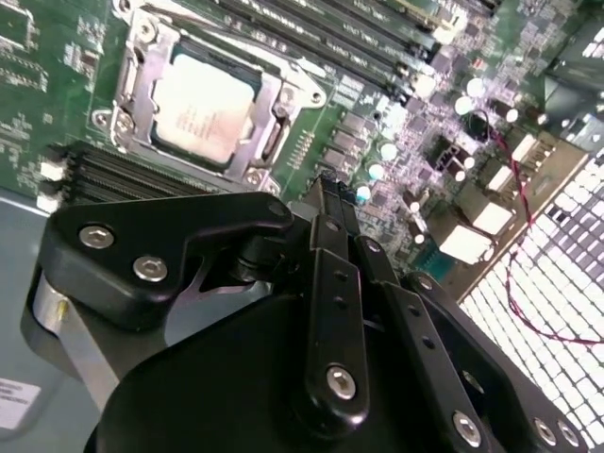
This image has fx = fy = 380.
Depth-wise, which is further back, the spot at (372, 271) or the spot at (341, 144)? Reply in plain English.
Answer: the spot at (341, 144)
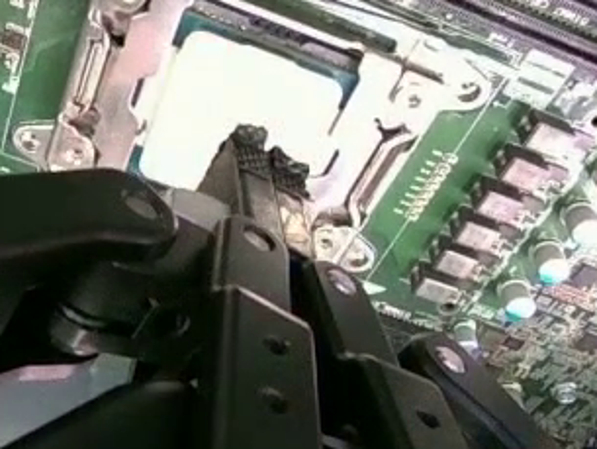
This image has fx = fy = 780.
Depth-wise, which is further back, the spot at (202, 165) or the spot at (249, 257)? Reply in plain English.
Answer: the spot at (202, 165)
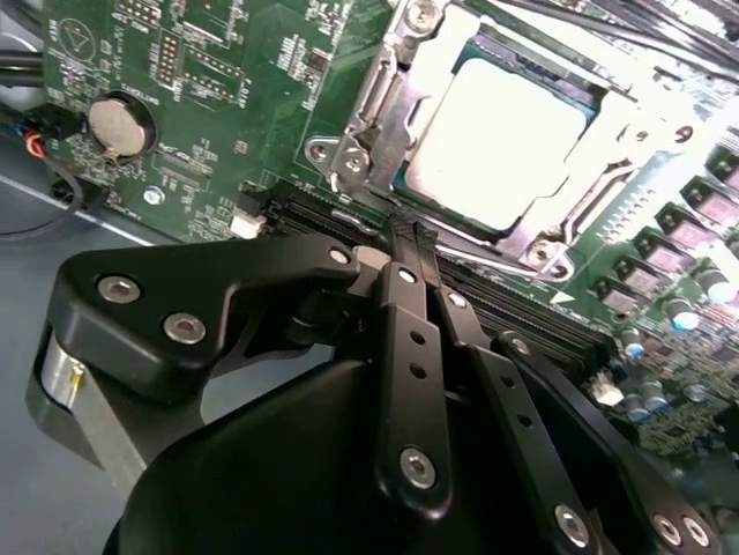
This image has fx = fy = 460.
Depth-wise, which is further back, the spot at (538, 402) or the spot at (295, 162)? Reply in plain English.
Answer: the spot at (295, 162)
